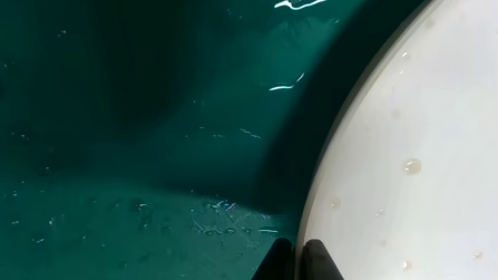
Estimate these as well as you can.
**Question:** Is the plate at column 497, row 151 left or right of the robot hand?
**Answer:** Right

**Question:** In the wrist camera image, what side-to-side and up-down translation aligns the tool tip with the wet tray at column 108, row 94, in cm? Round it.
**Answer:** 4 cm left, 4 cm up

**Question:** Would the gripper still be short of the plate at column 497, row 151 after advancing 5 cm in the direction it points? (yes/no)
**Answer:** No

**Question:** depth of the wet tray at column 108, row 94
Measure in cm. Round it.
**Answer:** ~8 cm

